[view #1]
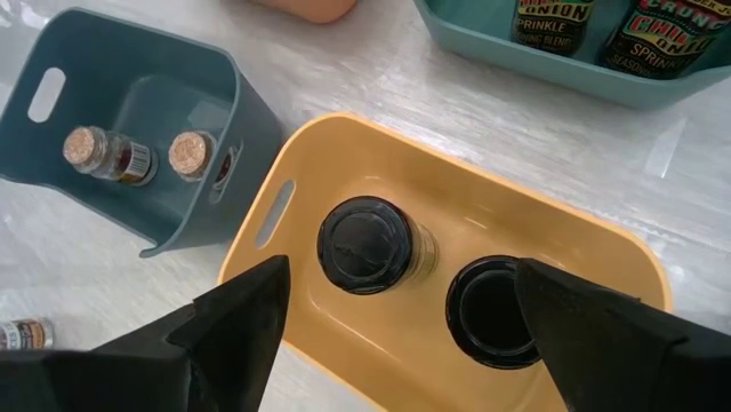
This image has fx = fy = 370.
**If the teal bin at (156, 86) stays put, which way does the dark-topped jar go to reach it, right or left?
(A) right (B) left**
(B)

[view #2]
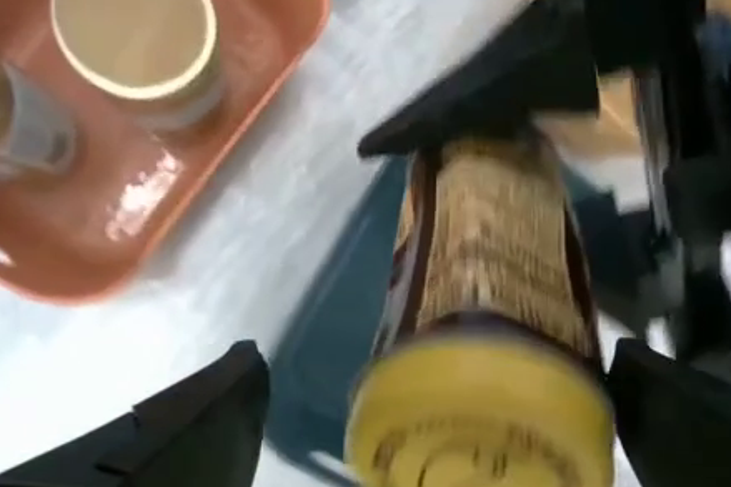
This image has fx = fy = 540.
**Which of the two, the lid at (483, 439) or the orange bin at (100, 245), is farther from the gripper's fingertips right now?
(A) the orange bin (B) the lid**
(A)

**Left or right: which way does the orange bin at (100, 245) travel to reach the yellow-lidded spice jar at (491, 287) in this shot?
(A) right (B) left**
(A)

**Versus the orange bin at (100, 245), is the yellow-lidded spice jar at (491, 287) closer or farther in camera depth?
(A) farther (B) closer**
(B)

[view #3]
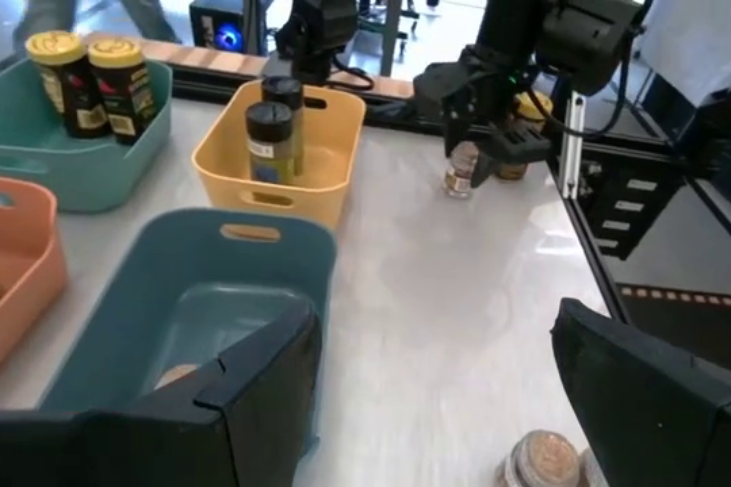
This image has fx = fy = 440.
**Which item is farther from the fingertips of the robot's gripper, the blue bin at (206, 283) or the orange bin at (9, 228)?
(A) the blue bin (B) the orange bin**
(B)

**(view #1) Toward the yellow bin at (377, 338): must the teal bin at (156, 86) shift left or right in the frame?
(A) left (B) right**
(B)

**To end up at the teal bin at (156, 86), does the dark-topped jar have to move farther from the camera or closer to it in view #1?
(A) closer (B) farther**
(B)

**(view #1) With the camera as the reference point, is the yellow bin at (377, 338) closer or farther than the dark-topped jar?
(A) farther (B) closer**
(A)

